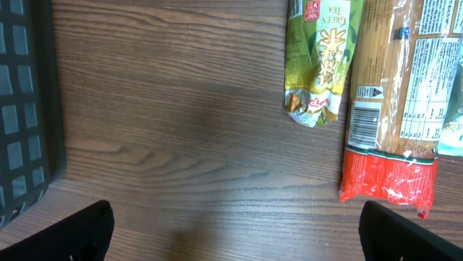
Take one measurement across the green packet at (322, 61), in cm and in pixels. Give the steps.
True size ≈ 6.1 cm
Edge pixels: (286, 59), (349, 64)
Size in pixels = √((349 − 286)² + (64 − 59)²) = 63 px
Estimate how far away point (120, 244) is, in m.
0.336
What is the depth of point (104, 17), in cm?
26.1
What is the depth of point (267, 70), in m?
0.250
